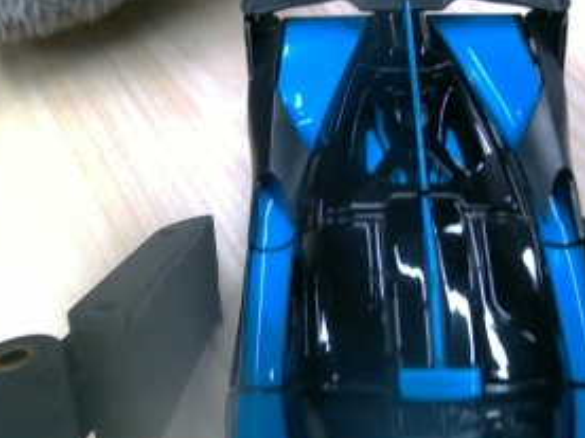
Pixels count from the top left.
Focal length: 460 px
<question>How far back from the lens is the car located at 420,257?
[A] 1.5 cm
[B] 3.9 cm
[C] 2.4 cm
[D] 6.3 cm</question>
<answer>D</answer>
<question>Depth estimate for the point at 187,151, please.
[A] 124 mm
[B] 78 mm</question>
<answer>A</answer>
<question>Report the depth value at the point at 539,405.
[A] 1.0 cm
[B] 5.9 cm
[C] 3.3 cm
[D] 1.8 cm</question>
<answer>B</answer>
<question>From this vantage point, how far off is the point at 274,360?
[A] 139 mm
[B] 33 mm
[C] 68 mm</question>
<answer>C</answer>
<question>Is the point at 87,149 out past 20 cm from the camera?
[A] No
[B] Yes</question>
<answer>A</answer>
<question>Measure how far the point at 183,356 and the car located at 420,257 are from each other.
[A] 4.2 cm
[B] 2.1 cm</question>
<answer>A</answer>
